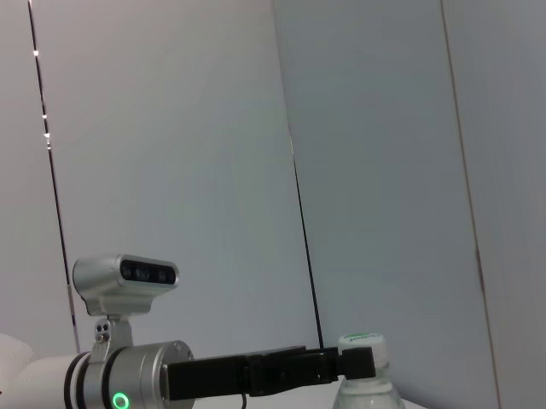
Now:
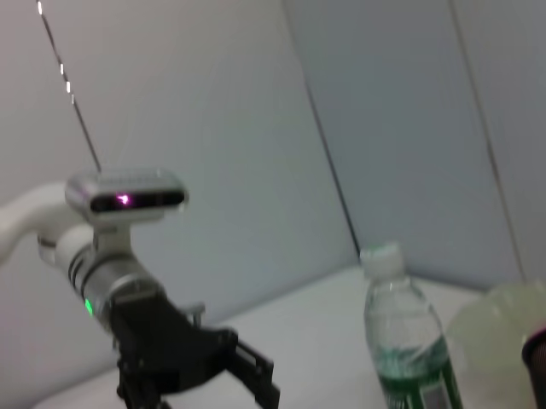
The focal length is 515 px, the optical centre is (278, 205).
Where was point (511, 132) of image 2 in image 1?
[502, 241]
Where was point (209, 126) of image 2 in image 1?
[186, 188]
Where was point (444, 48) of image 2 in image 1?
[439, 146]
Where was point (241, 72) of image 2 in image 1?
[229, 140]
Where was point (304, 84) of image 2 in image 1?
[291, 163]
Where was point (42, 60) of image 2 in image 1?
[22, 92]
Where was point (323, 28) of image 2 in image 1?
[319, 111]
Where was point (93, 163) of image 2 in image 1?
[53, 206]
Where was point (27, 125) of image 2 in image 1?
out of view
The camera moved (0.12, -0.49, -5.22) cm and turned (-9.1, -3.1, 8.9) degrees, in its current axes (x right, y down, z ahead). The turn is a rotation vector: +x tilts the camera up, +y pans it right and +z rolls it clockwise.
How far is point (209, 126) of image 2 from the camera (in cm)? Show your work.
In image 1: (186, 188)
Lens distortion: small
Corrected for the turn = (186, 188) rotated by (9.1, 3.1, -8.9) degrees = (205, 118)
Parallax in y = 118 − 126 = -8 px, too small to triangulate
Depth by eye ≈ 88.4 cm
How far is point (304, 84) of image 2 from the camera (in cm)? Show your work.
In image 1: (291, 163)
Lens distortion: small
Corrected for the turn = (291, 163) rotated by (9.1, 3.1, -8.9) degrees = (306, 75)
Parallax in y = 75 − 84 = -9 px, too small to triangulate
Depth by eye ≈ 95.6 cm
